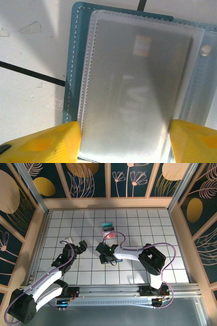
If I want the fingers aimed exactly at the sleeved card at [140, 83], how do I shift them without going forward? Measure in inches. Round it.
right 0, up 1
